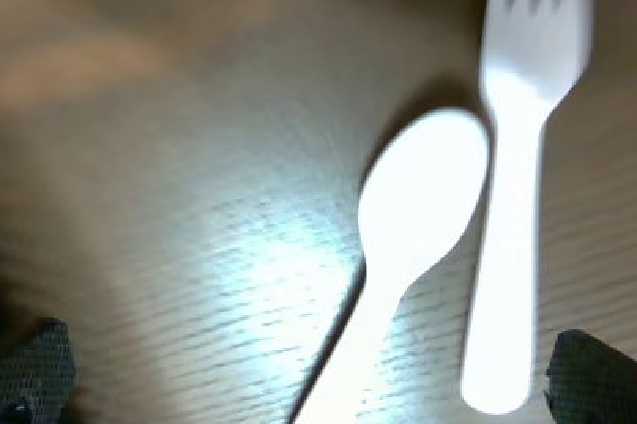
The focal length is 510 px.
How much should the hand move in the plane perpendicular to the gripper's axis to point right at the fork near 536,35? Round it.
right: 6 centimeters / up: 5 centimeters
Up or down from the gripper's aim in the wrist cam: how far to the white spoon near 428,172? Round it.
up: 1 centimeter
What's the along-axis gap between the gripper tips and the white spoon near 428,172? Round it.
about 7 centimeters
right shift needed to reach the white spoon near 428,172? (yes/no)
yes
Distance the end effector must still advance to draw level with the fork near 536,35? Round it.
about 7 centimeters
